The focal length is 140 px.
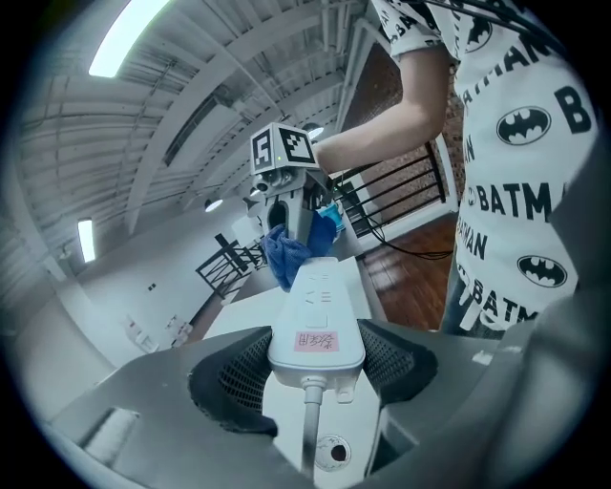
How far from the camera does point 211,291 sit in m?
3.549

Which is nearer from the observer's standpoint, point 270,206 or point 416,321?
point 270,206

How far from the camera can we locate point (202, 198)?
4.323 meters

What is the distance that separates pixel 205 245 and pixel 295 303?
4.943 meters

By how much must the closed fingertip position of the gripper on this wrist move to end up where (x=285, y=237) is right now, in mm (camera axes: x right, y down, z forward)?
(-41, -66, 92)

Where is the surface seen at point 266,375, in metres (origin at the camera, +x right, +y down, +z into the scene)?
(-0.032, 0.098, 0.084)

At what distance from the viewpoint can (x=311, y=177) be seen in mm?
188

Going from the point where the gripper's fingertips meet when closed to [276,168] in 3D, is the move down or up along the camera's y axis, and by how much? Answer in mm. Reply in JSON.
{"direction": "up", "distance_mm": 154}

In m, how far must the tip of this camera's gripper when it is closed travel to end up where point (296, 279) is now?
0.047

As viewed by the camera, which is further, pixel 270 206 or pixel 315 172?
pixel 270 206

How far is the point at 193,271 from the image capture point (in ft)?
10.815

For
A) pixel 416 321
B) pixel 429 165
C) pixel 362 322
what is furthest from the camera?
pixel 429 165

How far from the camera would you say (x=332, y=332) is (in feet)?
0.302

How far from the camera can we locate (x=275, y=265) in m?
0.186

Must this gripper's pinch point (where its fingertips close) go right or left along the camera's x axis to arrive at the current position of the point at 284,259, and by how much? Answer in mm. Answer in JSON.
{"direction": "left", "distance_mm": 40}

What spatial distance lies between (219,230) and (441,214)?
572.7cm

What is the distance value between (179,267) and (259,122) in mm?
4051

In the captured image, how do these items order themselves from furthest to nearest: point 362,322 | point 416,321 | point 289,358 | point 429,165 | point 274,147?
point 429,165 > point 416,321 > point 274,147 > point 362,322 > point 289,358

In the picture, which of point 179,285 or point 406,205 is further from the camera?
point 179,285

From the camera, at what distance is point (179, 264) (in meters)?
3.020

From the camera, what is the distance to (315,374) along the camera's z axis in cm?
6.8

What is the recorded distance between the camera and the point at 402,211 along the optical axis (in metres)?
1.765

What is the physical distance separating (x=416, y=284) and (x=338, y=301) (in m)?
1.234

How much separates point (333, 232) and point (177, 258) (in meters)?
4.467

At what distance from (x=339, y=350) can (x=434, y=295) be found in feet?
3.884

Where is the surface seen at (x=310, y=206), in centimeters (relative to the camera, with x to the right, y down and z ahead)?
(0.3, -6.1, 21.5)

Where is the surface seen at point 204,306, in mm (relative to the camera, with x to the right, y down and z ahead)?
(-2807, 1610, 3221)
